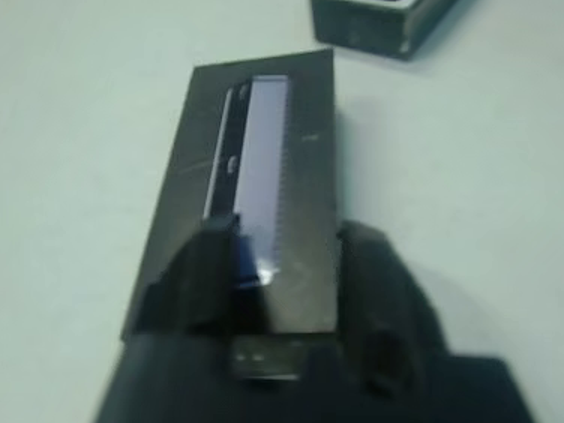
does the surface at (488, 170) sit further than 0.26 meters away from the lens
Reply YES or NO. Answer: NO
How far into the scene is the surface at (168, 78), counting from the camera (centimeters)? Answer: It's roughly 21.9 centimeters from the lens.
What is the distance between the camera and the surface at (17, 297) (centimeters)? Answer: Maybe 15.1 centimeters.
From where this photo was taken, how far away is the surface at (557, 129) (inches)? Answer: Looks like 6.2 inches.
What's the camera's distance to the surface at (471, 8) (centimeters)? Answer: I'd estimate 21.4 centimeters.
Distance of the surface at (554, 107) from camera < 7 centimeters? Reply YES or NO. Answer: NO
